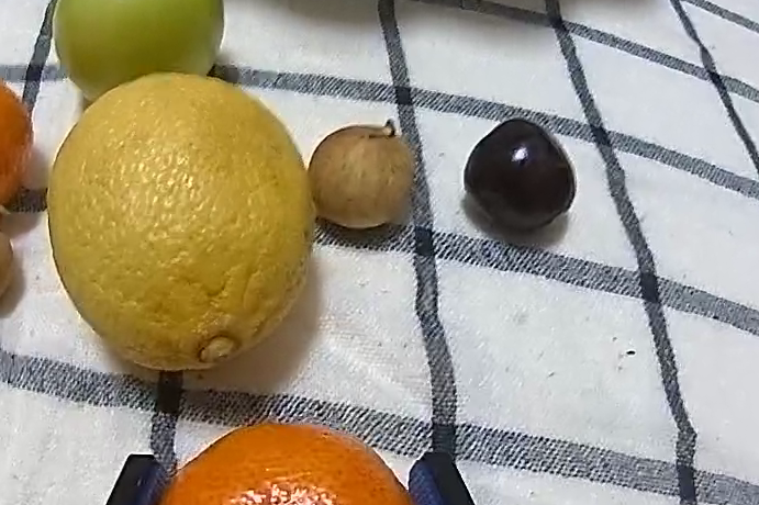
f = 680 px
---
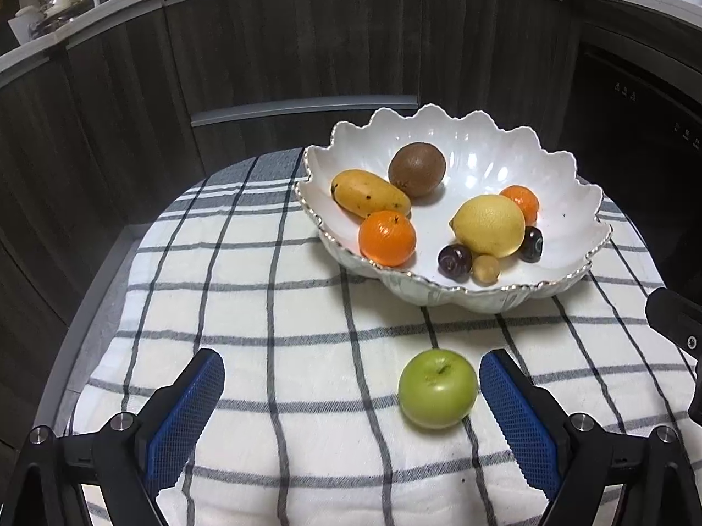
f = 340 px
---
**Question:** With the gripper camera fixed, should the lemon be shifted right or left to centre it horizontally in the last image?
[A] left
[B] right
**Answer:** [A]

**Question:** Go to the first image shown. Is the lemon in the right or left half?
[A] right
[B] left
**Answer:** [B]

